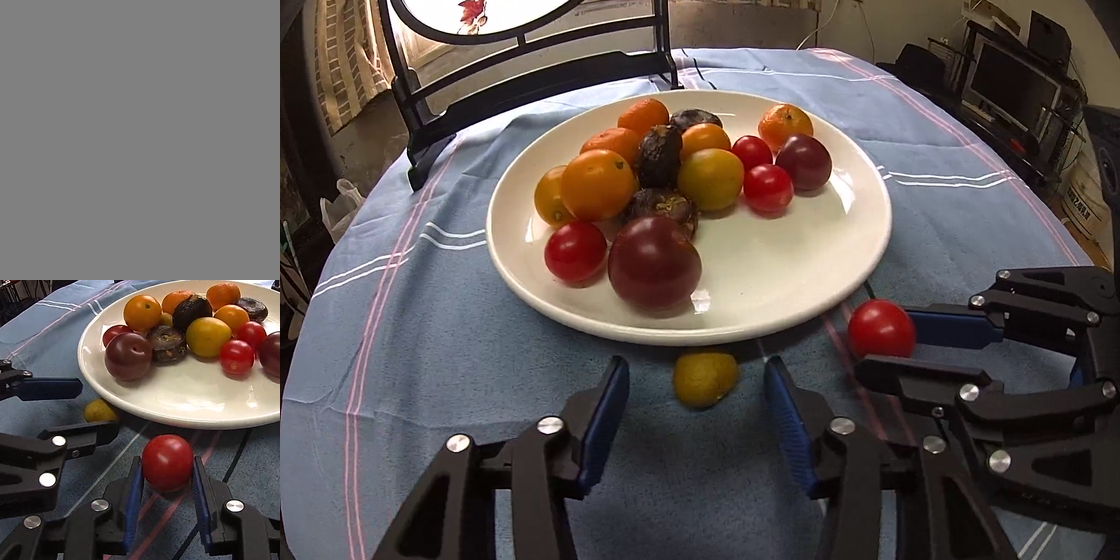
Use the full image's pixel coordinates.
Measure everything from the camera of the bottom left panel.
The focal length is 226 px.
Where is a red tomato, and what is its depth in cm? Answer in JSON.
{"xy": [167, 462], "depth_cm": 11.1}
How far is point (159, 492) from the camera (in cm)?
13.6
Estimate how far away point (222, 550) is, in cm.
6.5
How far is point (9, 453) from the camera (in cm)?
8.6
